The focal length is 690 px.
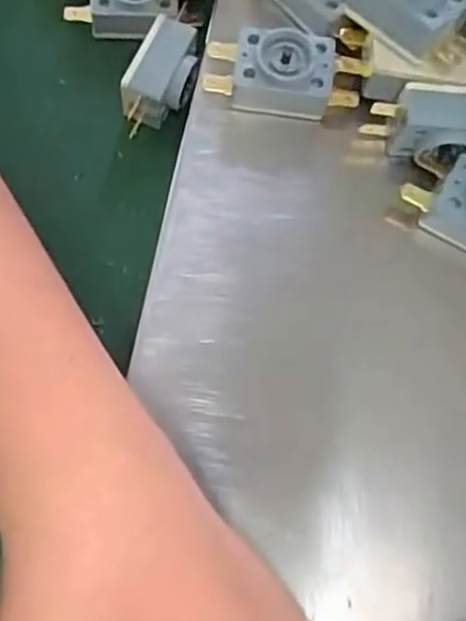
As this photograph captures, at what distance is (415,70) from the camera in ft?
0.80

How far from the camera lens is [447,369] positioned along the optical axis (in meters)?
0.26

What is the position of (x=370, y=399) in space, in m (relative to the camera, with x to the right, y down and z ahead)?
(0.051, 0.032, 0.262)

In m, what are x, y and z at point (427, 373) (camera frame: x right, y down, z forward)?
(0.073, 0.023, 0.264)

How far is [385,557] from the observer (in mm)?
264

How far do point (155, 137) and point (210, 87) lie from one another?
40 mm

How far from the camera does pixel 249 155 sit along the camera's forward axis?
26.3 cm

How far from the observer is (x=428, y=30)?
9.20 inches

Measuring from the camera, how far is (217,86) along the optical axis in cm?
26.2

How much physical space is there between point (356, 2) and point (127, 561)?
0.667 feet

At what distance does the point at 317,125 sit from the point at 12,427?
165 millimetres

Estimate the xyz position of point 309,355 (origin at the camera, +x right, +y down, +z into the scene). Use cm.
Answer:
(2.8, 1.6, 25.7)

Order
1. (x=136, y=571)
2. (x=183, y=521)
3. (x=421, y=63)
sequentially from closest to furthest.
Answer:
(x=136, y=571) < (x=183, y=521) < (x=421, y=63)

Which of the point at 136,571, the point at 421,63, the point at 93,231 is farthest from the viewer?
the point at 93,231

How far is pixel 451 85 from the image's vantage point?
24.6cm

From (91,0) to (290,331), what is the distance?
163 mm

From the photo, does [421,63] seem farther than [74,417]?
Yes

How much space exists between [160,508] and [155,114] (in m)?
0.15

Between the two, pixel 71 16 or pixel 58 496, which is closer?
pixel 58 496

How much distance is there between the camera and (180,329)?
24.5 centimetres

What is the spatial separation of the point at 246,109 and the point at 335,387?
0.11m

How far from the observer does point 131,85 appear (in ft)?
0.86
